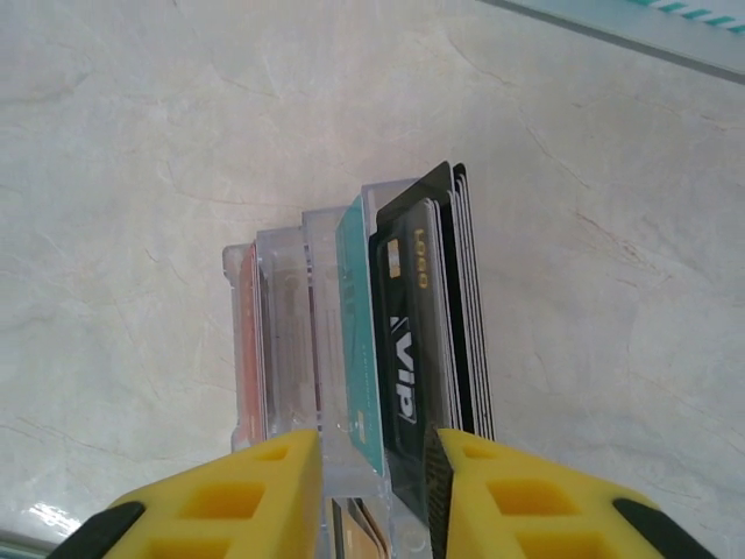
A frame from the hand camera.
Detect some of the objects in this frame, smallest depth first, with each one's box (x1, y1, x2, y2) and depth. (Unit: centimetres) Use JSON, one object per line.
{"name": "black VIP card", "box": [375, 200, 450, 460], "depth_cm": 12.1}
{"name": "clear plastic card holder", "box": [361, 178, 417, 239], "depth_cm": 14.1}
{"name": "clear plastic card holder", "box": [303, 207, 385, 497], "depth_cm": 16.9}
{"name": "clear plastic card holder", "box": [255, 227, 319, 438], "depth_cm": 18.5}

